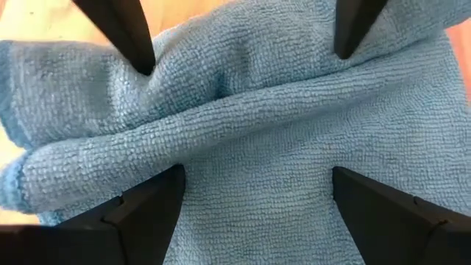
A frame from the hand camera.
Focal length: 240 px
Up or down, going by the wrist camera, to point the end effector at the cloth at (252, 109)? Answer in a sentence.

In the camera picture, the vertical way to aim at the cloth at (252, 109) is up.

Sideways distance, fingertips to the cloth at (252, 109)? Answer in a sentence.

The lateral shift required before the jaws line up with the cloth at (252, 109) is 0.4 centimetres left.

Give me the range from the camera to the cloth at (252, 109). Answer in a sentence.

The estimated depth of the cloth at (252, 109) from the camera is 9.3 centimetres.

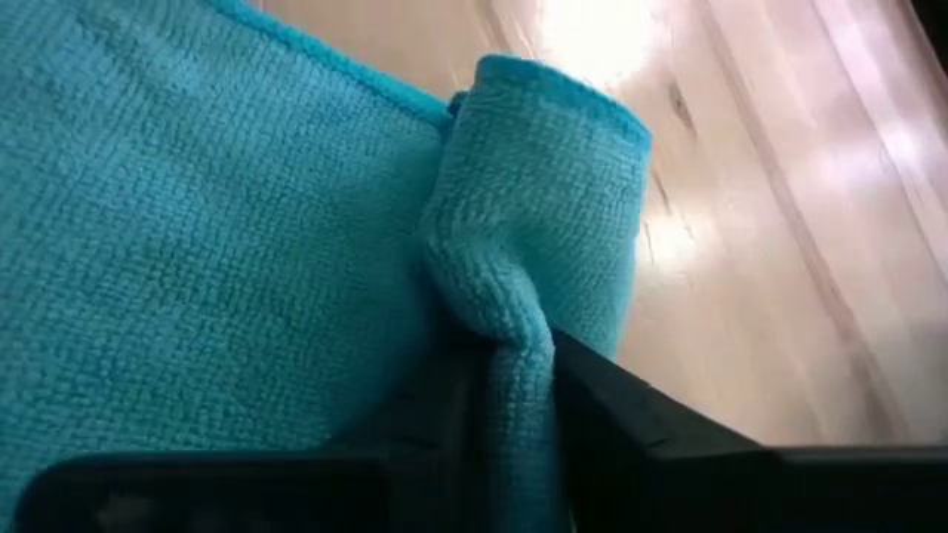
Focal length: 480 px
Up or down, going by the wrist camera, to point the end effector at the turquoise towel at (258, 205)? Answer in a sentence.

In the camera picture, the vertical way to aim at the turquoise towel at (258, 205) is up.

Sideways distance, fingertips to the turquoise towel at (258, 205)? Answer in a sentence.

The lateral shift required before the jaws line up with the turquoise towel at (258, 205) is 5.9 centimetres left.

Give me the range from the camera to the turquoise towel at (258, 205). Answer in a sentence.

The estimated depth of the turquoise towel at (258, 205) from the camera is 10.8 centimetres.

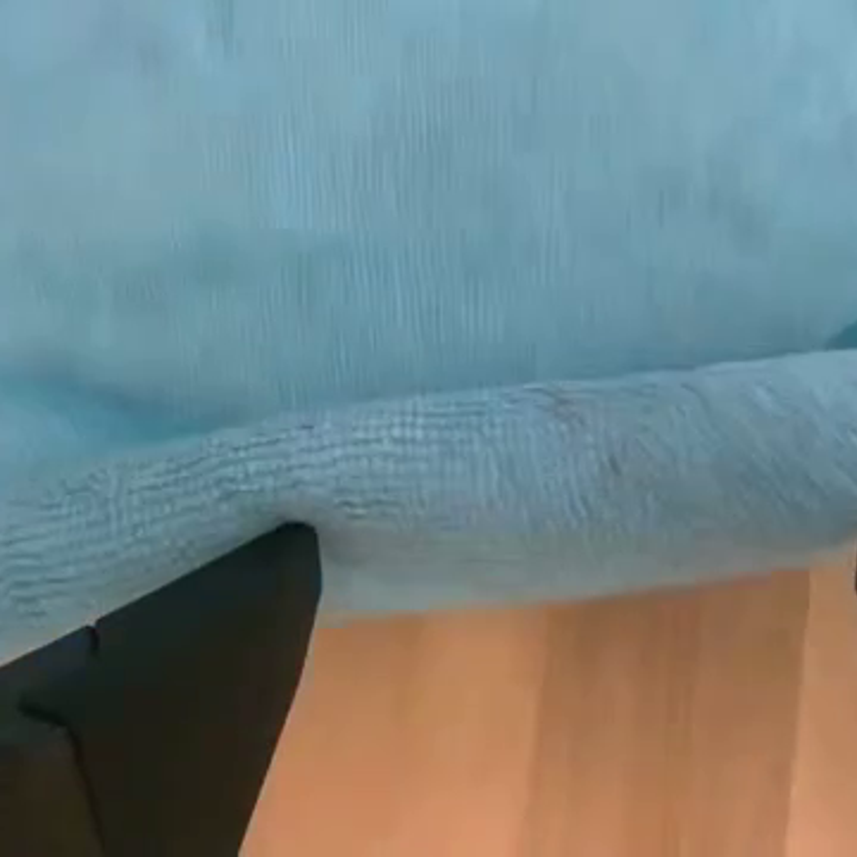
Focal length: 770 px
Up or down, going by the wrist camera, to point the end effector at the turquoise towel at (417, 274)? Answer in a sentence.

In the camera picture, the vertical way to aim at the turquoise towel at (417, 274) is up.

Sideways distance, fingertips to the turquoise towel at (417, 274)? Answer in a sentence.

The lateral shift required before the jaws line up with the turquoise towel at (417, 274) is 3.5 centimetres left.

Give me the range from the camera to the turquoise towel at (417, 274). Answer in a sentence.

The estimated depth of the turquoise towel at (417, 274) from the camera is 15.0 centimetres.

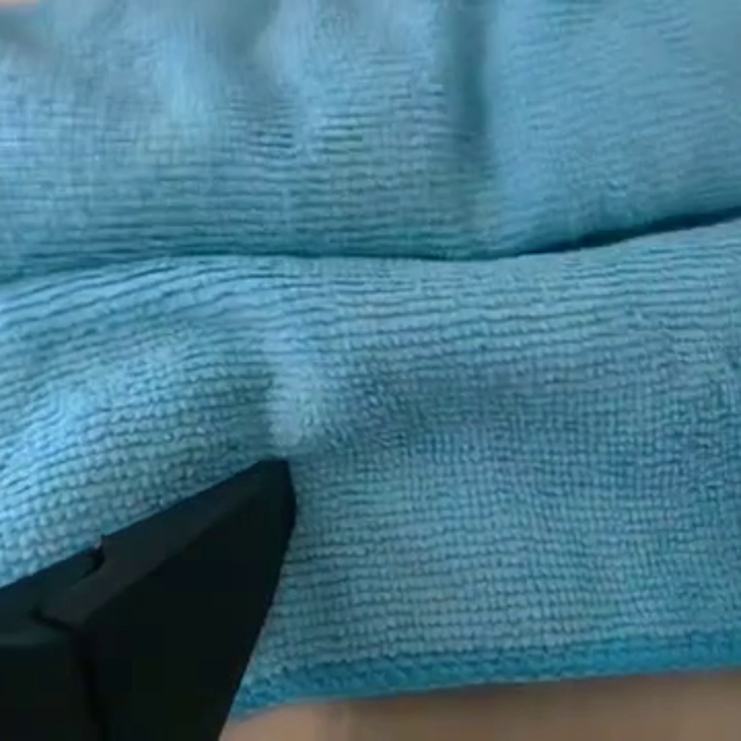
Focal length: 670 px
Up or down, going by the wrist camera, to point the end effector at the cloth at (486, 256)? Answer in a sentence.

In the camera picture, the vertical way to aim at the cloth at (486, 256) is up.

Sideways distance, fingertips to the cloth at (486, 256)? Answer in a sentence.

The lateral shift required before the jaws line up with the cloth at (486, 256) is 0.7 centimetres left.

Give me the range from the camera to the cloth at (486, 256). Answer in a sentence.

The estimated depth of the cloth at (486, 256) from the camera is 11.6 centimetres.

